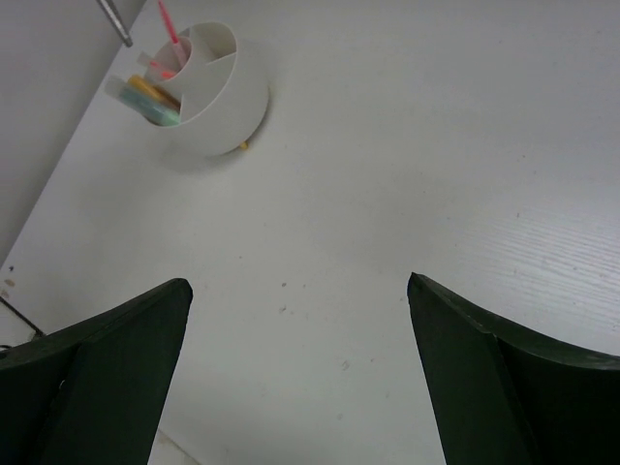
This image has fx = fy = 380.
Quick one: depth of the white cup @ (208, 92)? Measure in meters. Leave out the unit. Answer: 0.449
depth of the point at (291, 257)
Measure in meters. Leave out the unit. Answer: 0.428
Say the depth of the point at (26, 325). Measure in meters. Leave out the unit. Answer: 0.575
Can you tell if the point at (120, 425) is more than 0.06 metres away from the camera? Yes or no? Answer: Yes
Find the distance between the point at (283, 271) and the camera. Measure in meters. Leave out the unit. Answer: 0.426
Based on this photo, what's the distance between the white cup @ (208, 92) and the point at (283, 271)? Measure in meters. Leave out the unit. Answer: 0.228
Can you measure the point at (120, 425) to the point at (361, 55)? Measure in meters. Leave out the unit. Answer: 0.479
